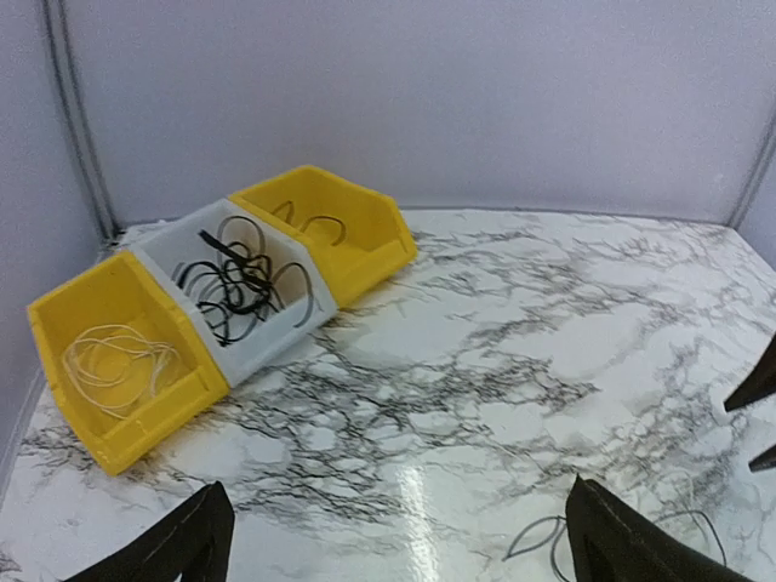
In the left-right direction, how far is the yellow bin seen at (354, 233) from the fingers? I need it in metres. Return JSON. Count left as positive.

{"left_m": 0.050}

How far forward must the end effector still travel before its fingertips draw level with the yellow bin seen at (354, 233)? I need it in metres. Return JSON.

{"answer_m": 0.400}

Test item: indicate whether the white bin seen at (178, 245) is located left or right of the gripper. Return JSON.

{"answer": "left"}

